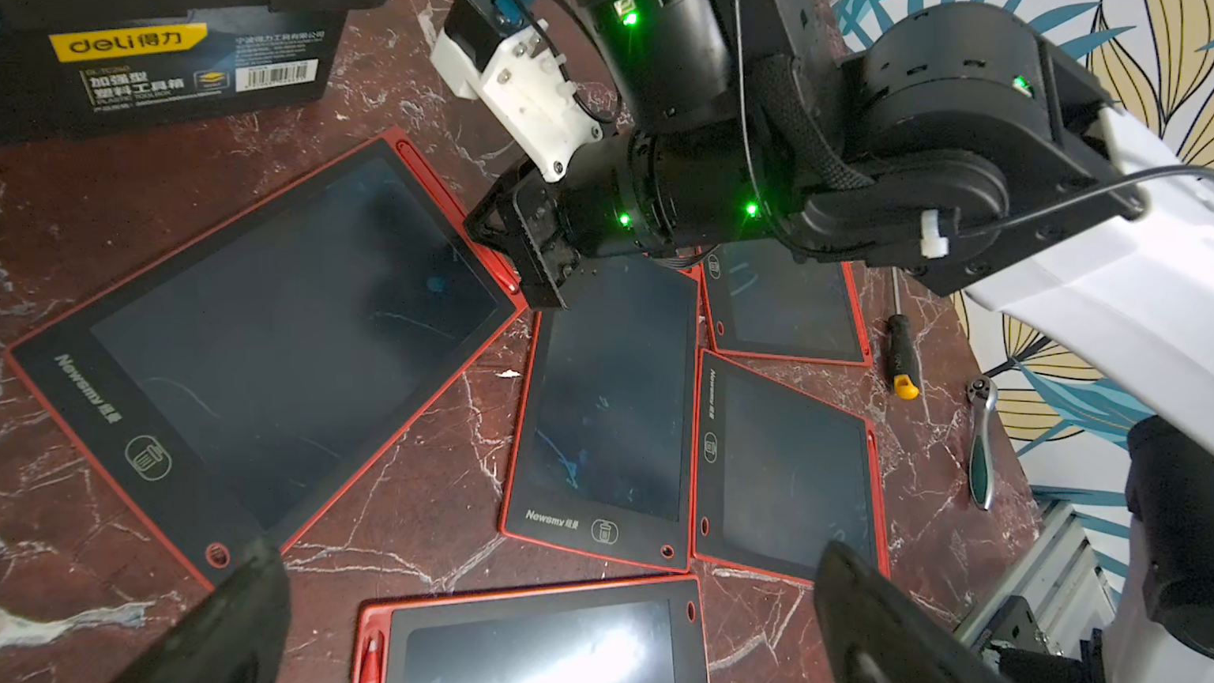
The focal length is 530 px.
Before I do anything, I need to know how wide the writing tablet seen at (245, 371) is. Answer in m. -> Roughly 0.143 m.
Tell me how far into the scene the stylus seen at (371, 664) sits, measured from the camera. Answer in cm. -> Close to 25.6 cm.
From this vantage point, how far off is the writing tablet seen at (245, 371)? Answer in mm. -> 268 mm.
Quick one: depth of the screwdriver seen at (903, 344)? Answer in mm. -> About 559 mm from the camera.
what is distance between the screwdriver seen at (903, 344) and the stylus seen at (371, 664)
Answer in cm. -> approx 55.8 cm
